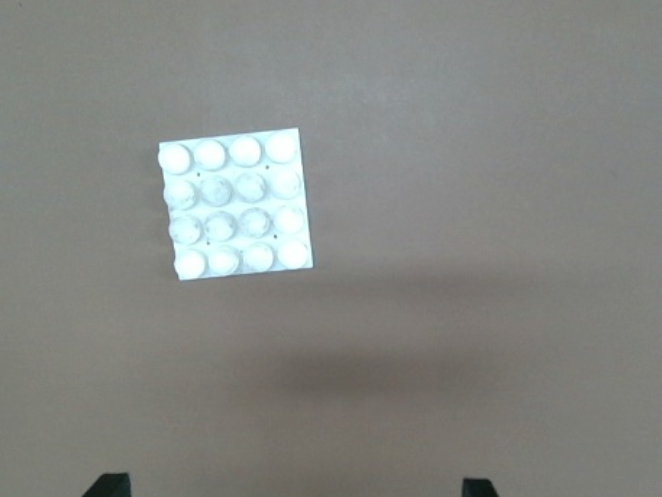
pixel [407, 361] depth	21.2 in
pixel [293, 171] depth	20.4 in
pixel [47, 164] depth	20.9 in
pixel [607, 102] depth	20.0 in
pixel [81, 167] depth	20.9 in
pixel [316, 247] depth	20.9 in
